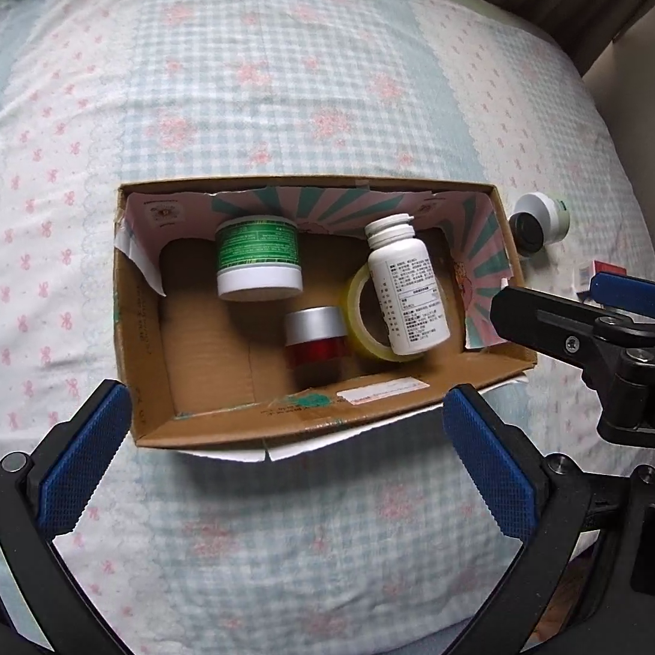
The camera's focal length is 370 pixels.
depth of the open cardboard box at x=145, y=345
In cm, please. About 24.7 centimetres
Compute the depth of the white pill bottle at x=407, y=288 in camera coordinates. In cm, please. About 26.7 centimetres
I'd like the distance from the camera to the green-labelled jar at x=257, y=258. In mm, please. About 269 millimetres
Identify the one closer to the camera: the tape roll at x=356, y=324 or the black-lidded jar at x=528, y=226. The tape roll
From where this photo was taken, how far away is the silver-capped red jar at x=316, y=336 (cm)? About 28.2 centimetres
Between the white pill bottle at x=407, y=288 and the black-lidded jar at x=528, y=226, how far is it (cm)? About 21.9 centimetres
